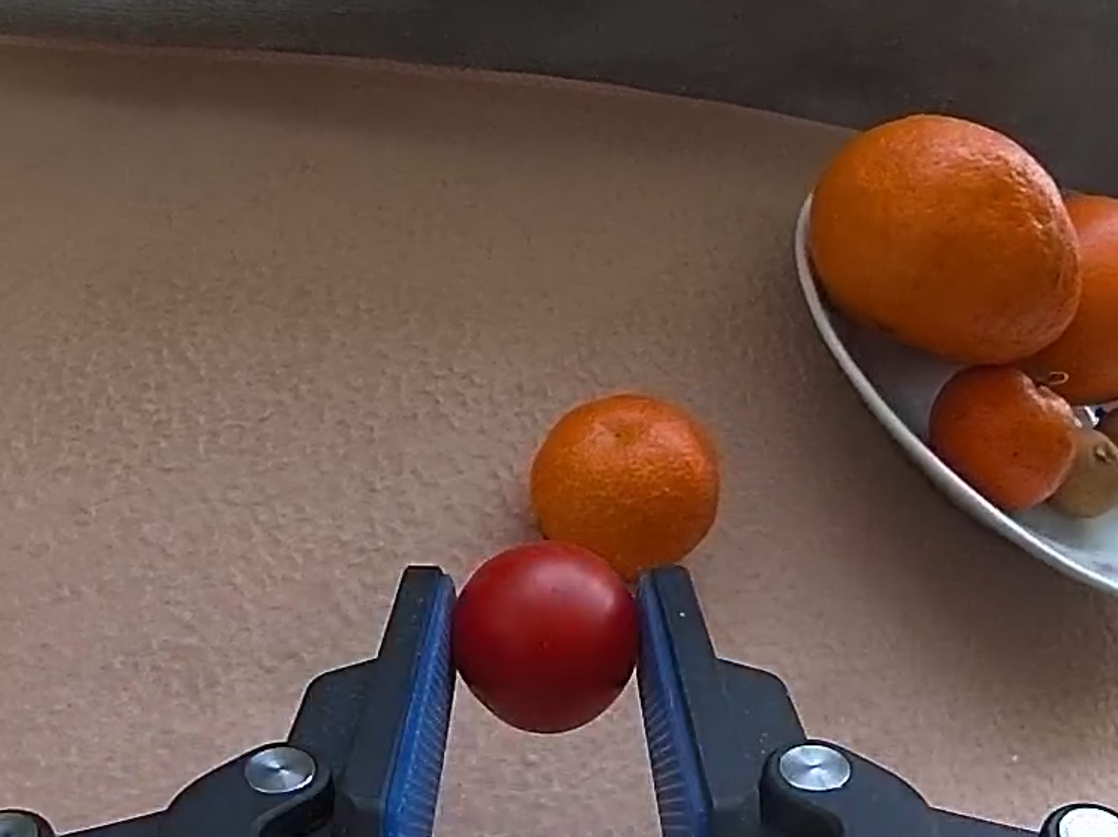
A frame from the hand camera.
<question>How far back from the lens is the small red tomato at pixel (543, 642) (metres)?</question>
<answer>Around 0.110 m.</answer>
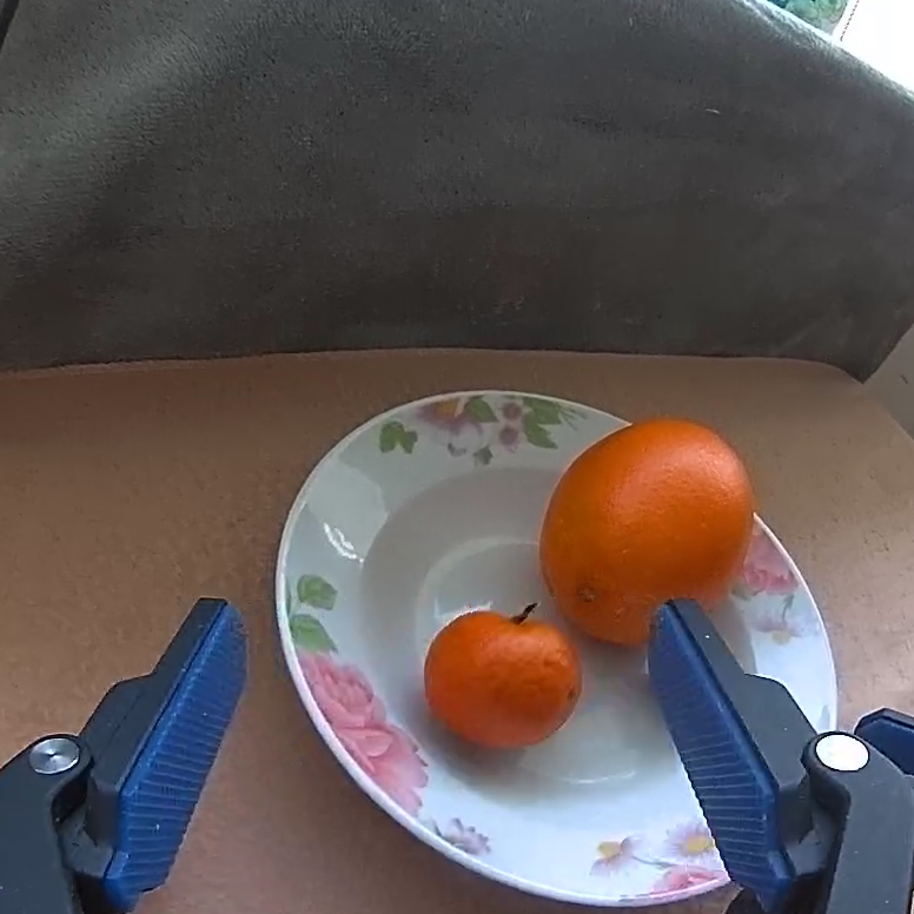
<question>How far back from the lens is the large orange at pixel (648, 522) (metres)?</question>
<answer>Around 0.195 m.</answer>
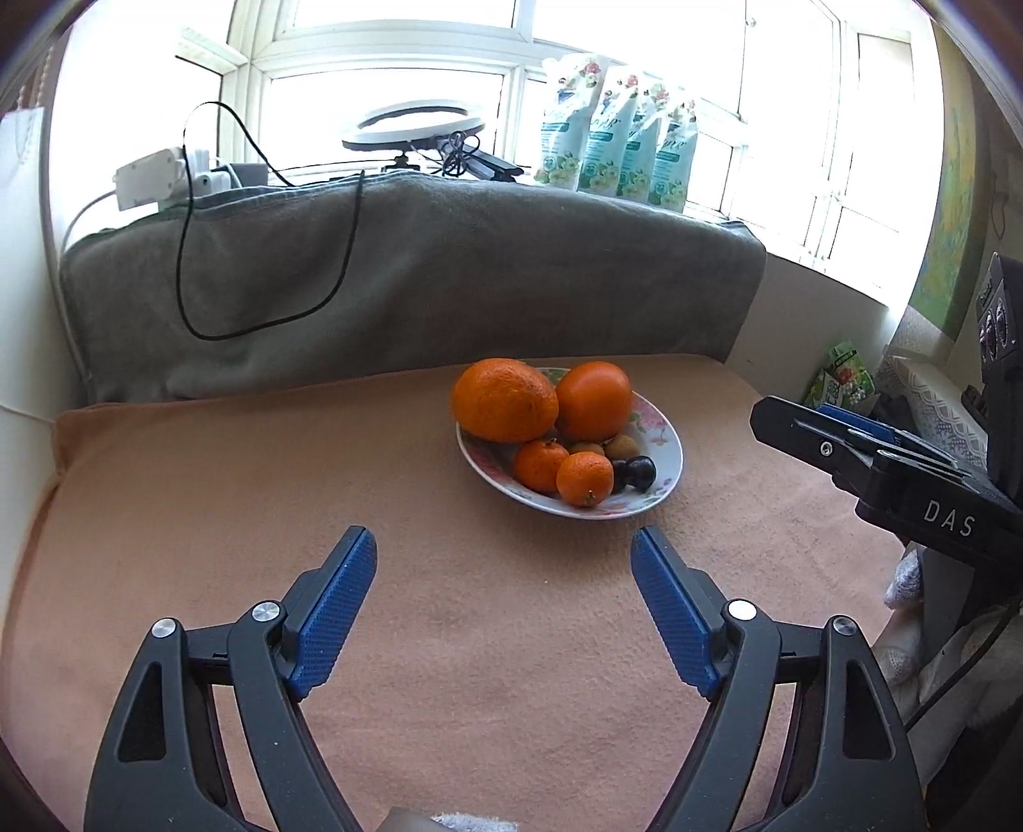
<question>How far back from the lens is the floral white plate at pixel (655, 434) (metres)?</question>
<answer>Around 0.315 m.</answer>
